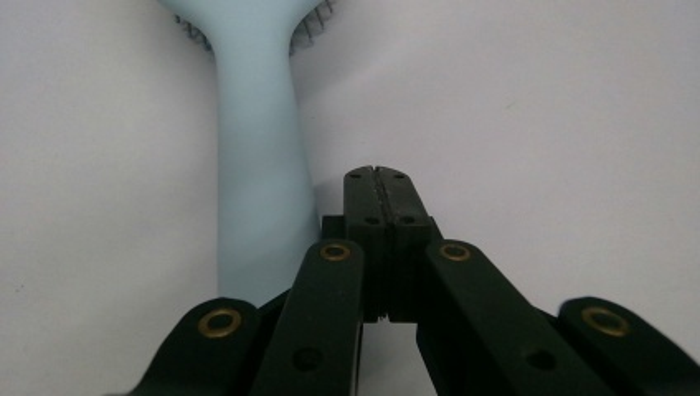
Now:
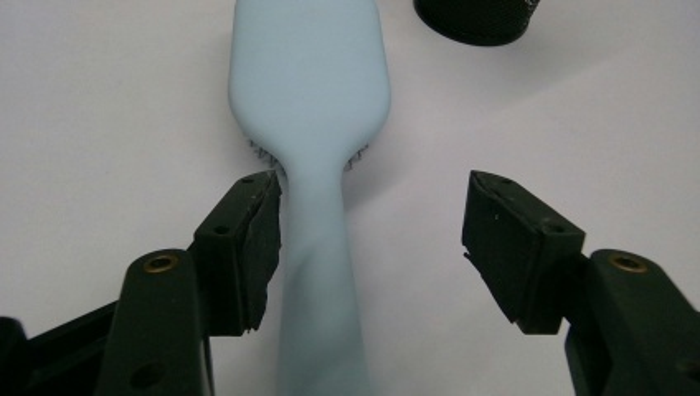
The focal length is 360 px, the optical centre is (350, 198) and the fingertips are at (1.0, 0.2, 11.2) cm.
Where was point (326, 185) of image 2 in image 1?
[267, 63]
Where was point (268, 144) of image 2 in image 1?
[195, 17]
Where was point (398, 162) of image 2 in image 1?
[374, 35]
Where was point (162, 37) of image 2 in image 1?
out of view
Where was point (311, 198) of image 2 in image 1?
[247, 81]
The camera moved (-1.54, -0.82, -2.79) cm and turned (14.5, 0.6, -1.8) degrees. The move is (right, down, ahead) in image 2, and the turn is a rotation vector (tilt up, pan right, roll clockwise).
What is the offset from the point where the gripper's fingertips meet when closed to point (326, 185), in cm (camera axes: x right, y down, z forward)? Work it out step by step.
Same point in image 1: (267, 63)
Lens distortion: small
Without the rotation = (267, 63) rotated by (-14.5, -0.6, 1.8) degrees = (271, 157)
Parallax in x = 271 - 326 = -55 px
Pixels from centre = 271 - 350 = -79 px
Depth = (focal length * move right - pixels from centre * move ahead) / parallax = (360 * (-1.54) - (-79) * (-2.79)) / (-55) = (-554.4 - 220.41) / (-55) = -774.81 / (-55) = 14.1 cm
Right of the camera = (x - centre x) * depth / focal length = (326 - 350) * 14.1 / 360 = -0.9 cm
Down from the camera = (y - centre y) * depth / focal length = (185 - 198) * 14.1 / 360 = -0.5 cm
Offset = (right, down, depth) - fingertips = (-0.9, -0.5, 14.1) - (1.0, 0.2, 11.2) = (-1.9, -0.7, 2.9) cm
Between the fingers? no
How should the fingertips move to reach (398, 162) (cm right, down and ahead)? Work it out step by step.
Same point in image 1: (374, 35)
Lens distortion: small
Without the rotation = (374, 35) rotated by (-14.5, -0.6, 1.8) degrees = (372, 136)
Parallax in x = 372 - 398 = -26 px
Pixels from centre = 372 - 350 = 22 px
Depth = (focal length * move right - pixels from centre * move ahead) / parallax = (360 * (-1.54) - 22 * (-2.79)) / (-26) = (-554.4 - (-61.38)) / (-26) = -493.02 / (-26) = 19.0 cm
Right of the camera = (x - centre x) * depth / focal length = (398 - 350) * 19.0 / 360 = 2.5 cm
Down from the camera = (y - centre y) * depth / focal length = (162 - 198) * 19.0 / 360 = -1.9 cm
Offset = (right, down, depth) - fingertips = (2.5, -1.9, 19.0) - (1.0, 0.2, 11.2) = (1.5, -2.1, 7.8) cm
Between the fingers? no
